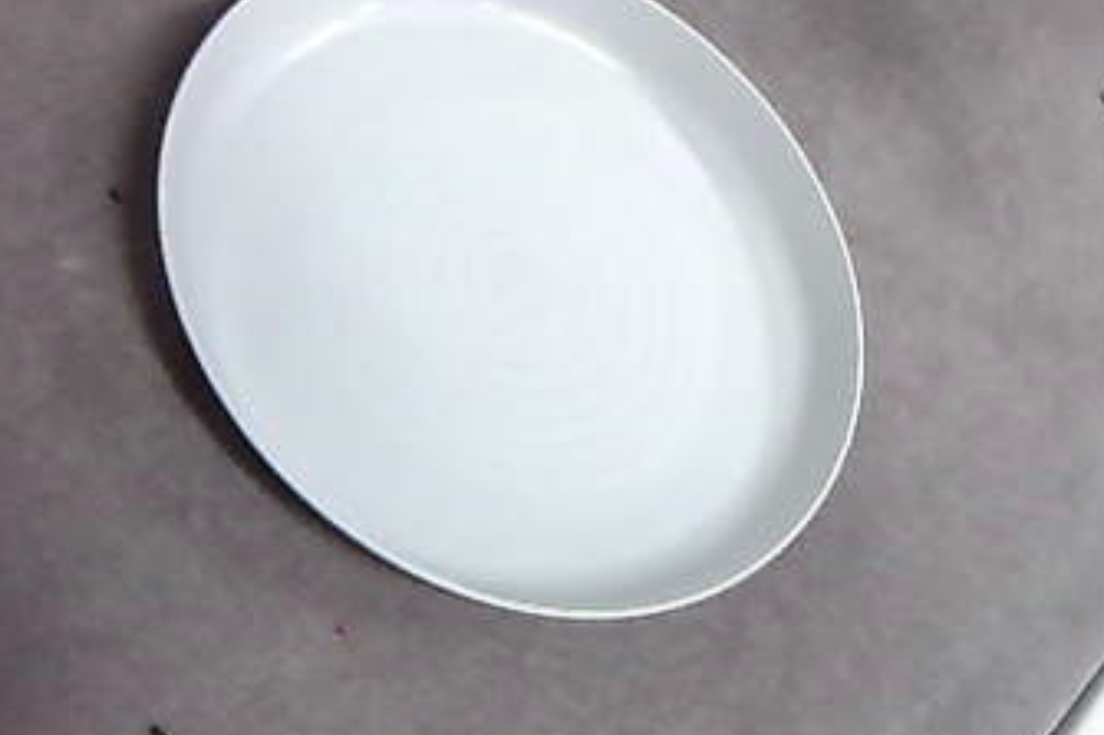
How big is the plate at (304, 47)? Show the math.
Physical size ≈ 18.7 cm
Edges: (237, 3), (783, 549)
Size in pixels = √((783 - 237)² + (549 - 3)²) = 772 px
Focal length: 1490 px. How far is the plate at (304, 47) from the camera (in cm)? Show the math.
Depth = focal length · physical size / size in pixels = 1490 · 18.7 / 772 = 36.1 cm
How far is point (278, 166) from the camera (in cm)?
35.9
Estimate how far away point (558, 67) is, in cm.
41.3
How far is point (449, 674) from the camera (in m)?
0.340
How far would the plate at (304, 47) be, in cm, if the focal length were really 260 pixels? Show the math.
Depth = focal length · physical size / size in pixels = 260 · 18.7 / 772 = 6.3 cm
